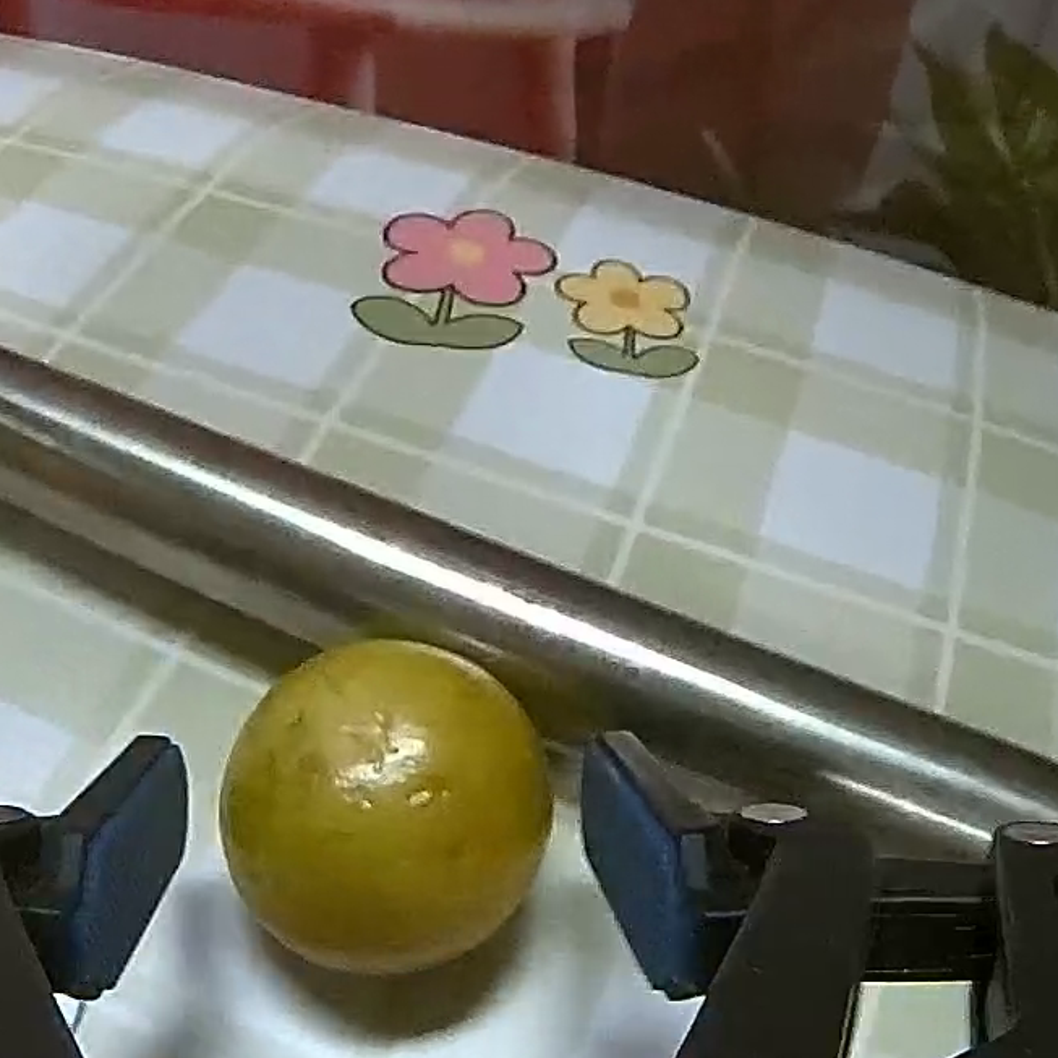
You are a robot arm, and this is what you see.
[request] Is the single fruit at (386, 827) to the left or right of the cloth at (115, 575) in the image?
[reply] Right
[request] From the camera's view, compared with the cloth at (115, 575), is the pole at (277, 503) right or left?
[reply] Right
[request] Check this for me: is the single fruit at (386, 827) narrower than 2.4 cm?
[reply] Nope
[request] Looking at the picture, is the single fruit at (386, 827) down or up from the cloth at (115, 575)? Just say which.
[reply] Down
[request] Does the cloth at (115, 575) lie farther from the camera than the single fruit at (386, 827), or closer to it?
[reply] Farther
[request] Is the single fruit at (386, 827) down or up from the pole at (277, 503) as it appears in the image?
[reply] Down
